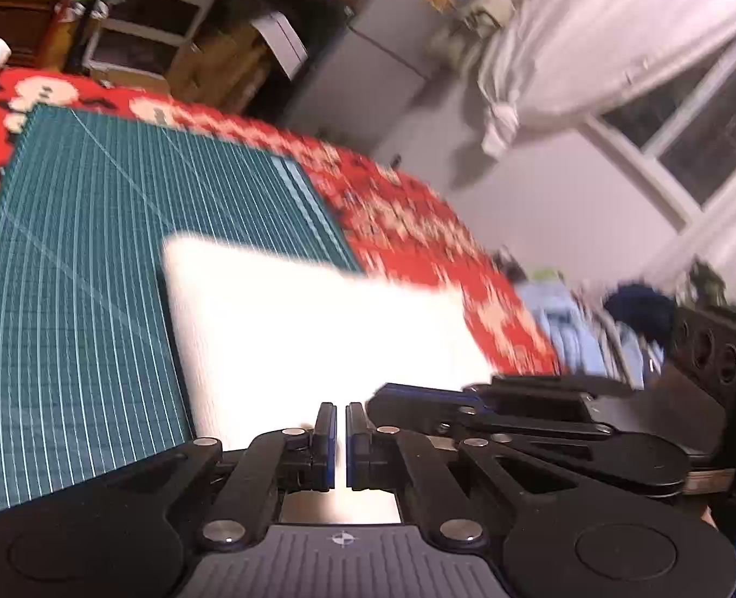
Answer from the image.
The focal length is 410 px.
In camera coordinates, the spot at pixel 223,72 has a depth of 133.9 centimeters.
In camera coordinates, the spot at pixel 311,340 has a depth of 21.3 centimeters.
In camera coordinates, the spot at pixel 142,261 has a depth of 21.1 centimeters.
